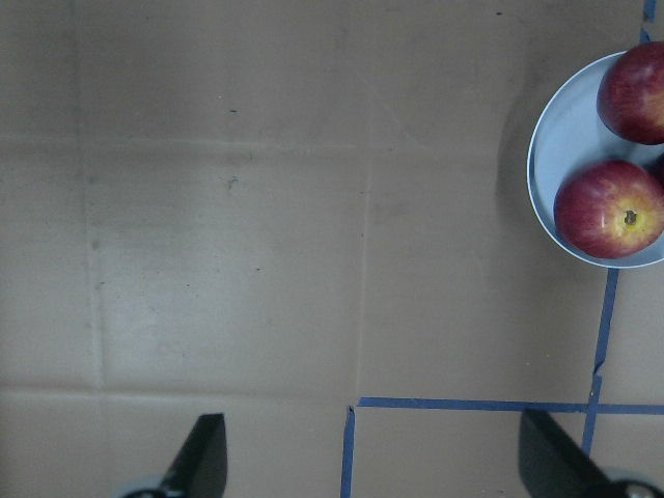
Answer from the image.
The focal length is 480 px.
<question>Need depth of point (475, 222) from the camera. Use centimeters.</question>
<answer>44.1 centimeters</answer>
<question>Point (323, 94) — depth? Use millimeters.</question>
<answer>419 millimeters</answer>
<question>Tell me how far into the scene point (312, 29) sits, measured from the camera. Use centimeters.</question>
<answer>40.9 centimeters</answer>
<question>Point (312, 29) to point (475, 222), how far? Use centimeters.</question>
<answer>22.2 centimeters</answer>
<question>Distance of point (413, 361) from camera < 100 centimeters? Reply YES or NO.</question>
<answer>YES</answer>
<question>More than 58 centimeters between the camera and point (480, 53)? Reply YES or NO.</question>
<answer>NO</answer>
